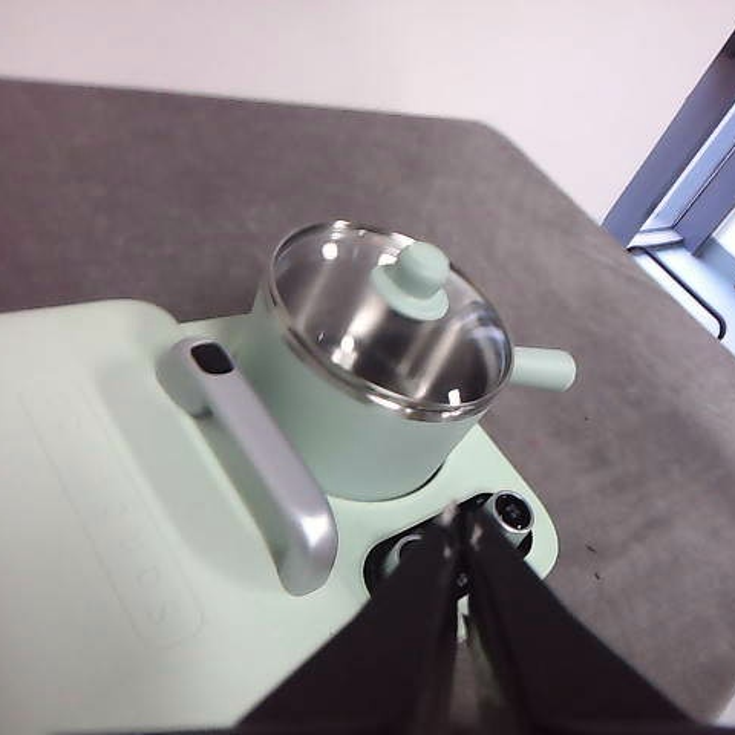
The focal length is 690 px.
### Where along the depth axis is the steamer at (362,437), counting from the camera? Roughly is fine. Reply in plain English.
Close to 0.38 m.

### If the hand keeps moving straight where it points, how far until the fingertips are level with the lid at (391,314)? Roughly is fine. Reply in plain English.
Close to 0.27 m.

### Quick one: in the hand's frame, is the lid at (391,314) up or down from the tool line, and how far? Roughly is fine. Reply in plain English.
It's 0.04 m down in the gripper's frame.

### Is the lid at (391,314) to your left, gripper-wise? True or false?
true

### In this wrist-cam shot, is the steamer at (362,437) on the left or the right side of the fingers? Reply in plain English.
Looks like left.

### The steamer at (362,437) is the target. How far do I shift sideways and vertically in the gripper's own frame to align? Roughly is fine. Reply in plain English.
You'd move 0.05 m left and 0.10 m down.

